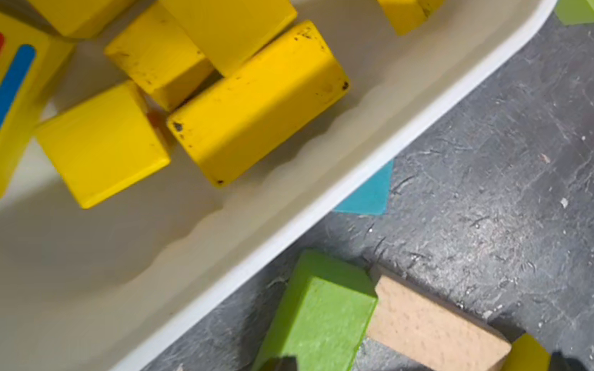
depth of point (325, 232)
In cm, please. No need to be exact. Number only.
23

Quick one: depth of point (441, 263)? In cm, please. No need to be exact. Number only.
24

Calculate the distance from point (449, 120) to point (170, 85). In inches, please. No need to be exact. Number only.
5

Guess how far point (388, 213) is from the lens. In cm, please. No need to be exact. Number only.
23

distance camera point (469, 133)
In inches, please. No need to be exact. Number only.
9

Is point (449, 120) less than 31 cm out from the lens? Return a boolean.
true

